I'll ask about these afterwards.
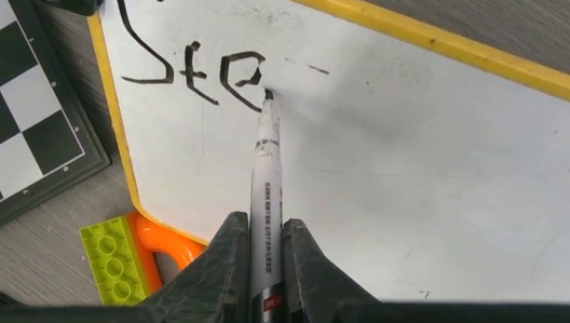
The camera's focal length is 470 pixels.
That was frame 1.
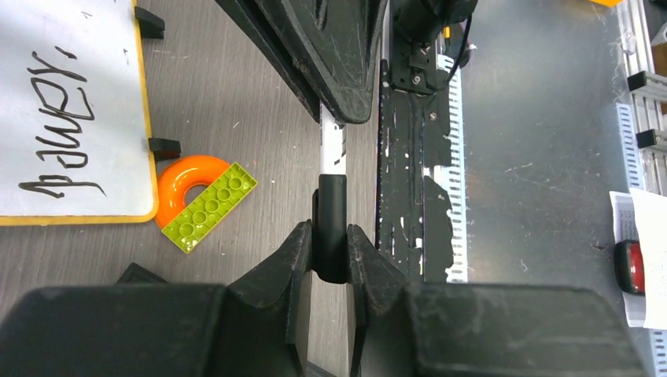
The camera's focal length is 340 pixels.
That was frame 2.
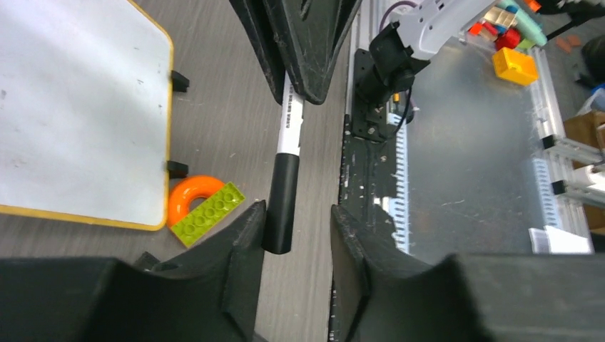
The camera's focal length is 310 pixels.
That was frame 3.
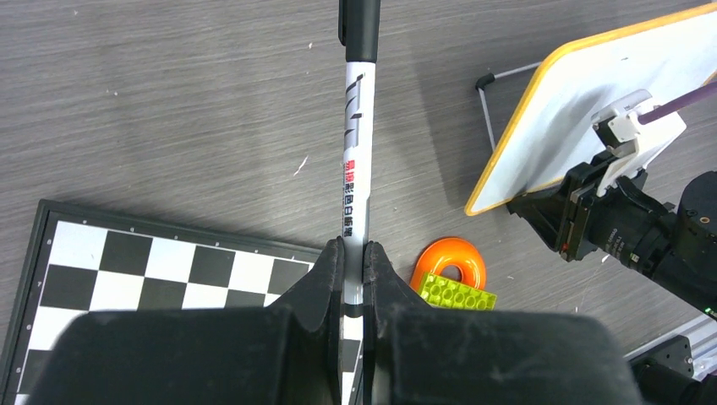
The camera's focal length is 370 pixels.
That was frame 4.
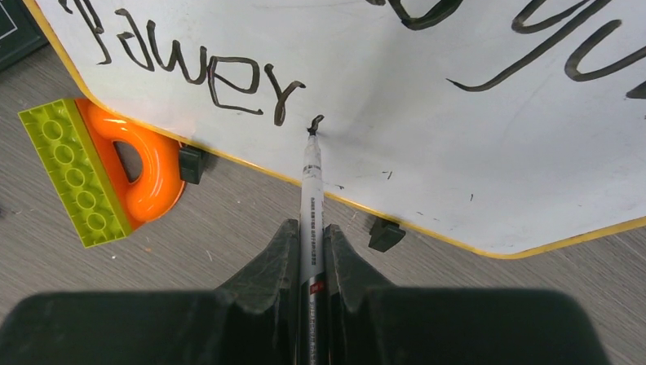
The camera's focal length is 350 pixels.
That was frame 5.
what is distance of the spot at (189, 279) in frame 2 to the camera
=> Approx. 340 millimeters
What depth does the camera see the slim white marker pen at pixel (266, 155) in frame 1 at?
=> Approx. 152 millimeters
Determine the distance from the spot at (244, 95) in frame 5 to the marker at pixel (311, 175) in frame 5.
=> Approx. 52 millimeters
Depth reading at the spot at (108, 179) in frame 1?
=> Approx. 343 millimeters
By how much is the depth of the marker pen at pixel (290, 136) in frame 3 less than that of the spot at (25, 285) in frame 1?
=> 223 millimeters
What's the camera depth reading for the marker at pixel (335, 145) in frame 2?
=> Approx. 125 millimeters
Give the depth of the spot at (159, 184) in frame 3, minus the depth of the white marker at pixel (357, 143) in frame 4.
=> 260 millimeters
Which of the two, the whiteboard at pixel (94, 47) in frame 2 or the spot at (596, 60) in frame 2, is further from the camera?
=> The spot at (596, 60) in frame 2
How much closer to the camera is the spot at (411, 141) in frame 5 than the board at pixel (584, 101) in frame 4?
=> 146 millimeters
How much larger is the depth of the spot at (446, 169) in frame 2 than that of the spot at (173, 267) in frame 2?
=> Approx. 126 millimeters
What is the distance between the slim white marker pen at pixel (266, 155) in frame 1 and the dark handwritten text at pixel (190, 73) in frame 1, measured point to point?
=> Approx. 58 millimeters
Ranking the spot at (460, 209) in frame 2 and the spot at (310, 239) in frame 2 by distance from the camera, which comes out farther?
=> The spot at (460, 209) in frame 2
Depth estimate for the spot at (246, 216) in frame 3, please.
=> Approx. 121 millimeters
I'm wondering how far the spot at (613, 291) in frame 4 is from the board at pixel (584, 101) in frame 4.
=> Approx. 347 millimeters
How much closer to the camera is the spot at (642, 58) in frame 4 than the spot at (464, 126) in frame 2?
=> 199 millimeters
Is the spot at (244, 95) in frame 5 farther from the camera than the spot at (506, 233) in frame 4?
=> No
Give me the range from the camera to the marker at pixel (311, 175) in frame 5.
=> Approx. 155 millimeters
